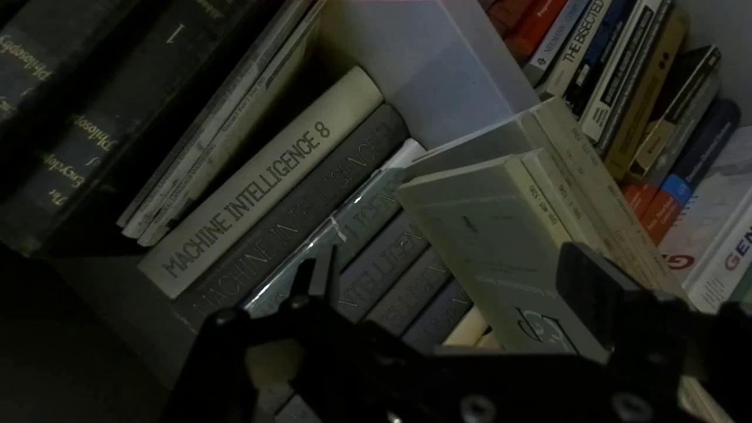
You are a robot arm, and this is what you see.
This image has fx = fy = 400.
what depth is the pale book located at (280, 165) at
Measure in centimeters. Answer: 34.5 centimeters
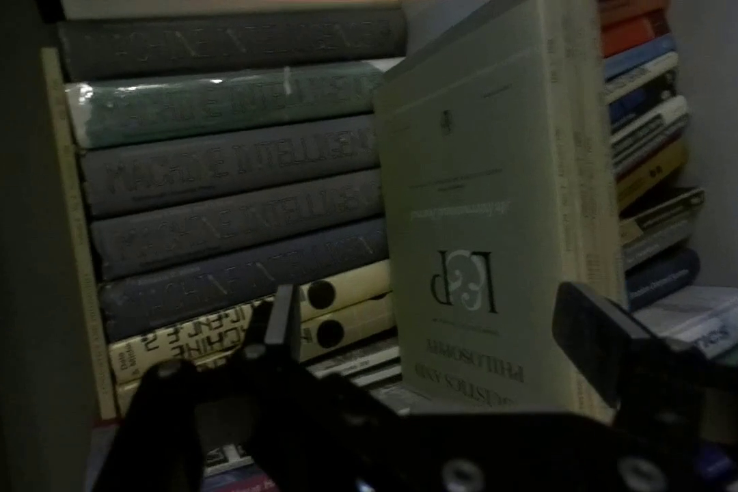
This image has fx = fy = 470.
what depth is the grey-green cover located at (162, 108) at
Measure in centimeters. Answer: 31.1 centimeters
